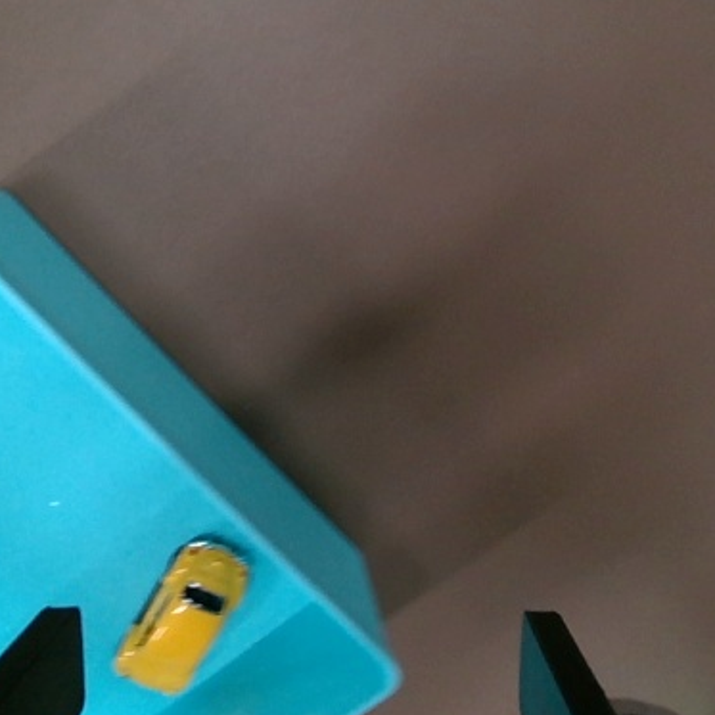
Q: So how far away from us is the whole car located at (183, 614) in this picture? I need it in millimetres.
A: About 424 mm
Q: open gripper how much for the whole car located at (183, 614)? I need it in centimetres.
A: About 4.4 cm
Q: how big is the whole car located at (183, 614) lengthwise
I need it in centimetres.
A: About 9.6 cm
